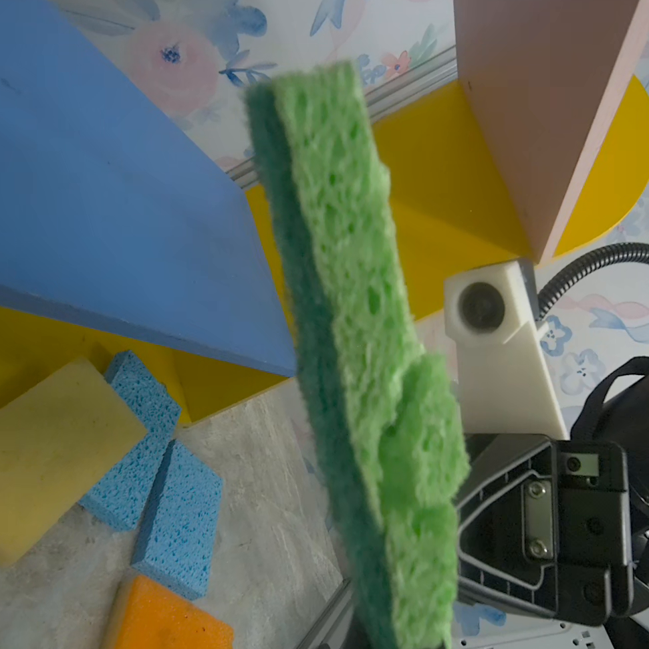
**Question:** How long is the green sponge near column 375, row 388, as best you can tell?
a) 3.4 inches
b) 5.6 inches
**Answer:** a

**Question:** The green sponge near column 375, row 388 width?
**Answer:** 0.8 inches

